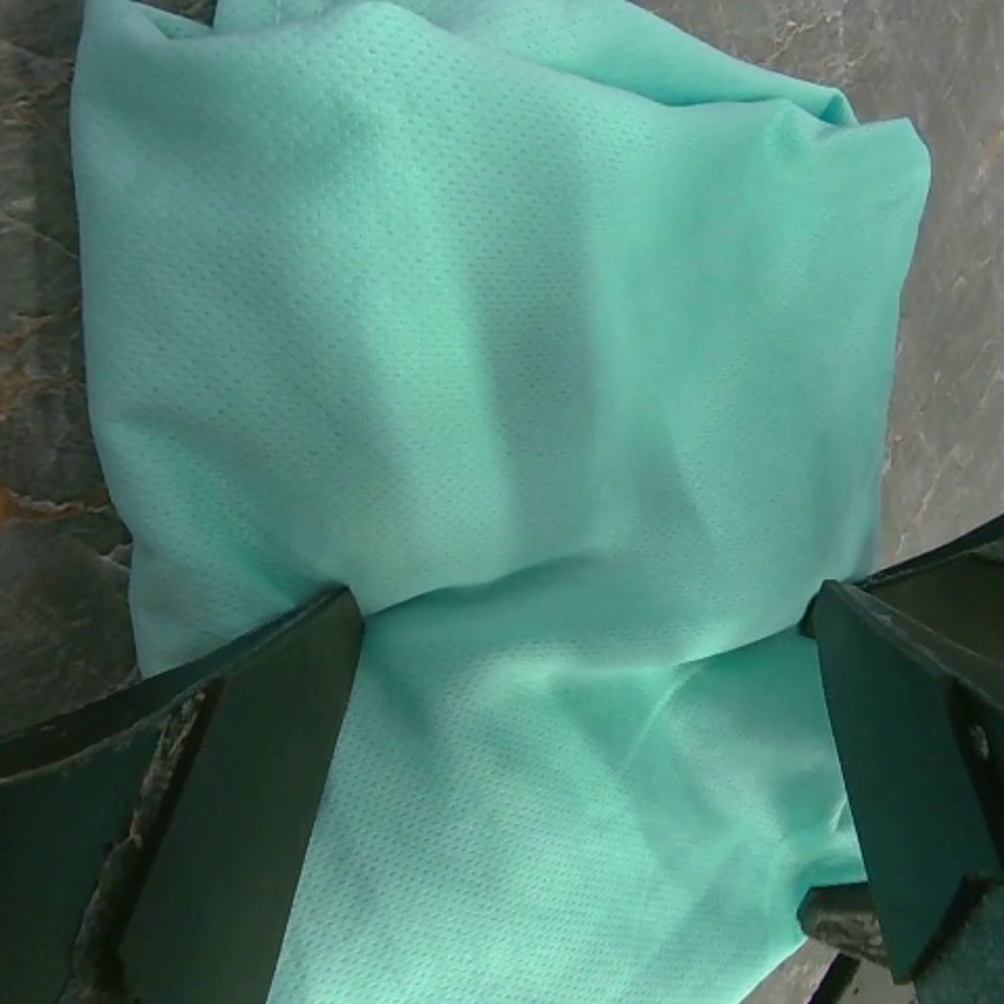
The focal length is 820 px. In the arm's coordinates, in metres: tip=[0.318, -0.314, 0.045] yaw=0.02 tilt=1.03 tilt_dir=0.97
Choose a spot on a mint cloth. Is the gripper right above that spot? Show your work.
Mint cloth: pixel (490, 308)
Spot straight below the gripper: (525, 595)
Offset right in the image ≈ -0.017 m
Offset up in the image ≈ 0.052 m
Image right, in the arm's axes = (cos(yaw), sin(yaw)) = (cos(0.02), sin(0.02)) = (1.000, 0.020)
Image up, in the arm's axes = (-sin(yaw), cos(yaw)) = (-0.020, 1.000)
Move = offset right × image right + offset up × image up = -0.017 × (1.000, 0.020) + 0.052 × (-0.020, 1.000) = (-0.018, 0.052) m
New position = tip + move = (0.318, -0.314) + (-0.018, 0.052) = (0.300, -0.262) m
Length of the move = √((-0.018)² + 0.052²) = 0.055 m
Lined up (within 0.02 m)? 0.055 ≥ 0.02, so no
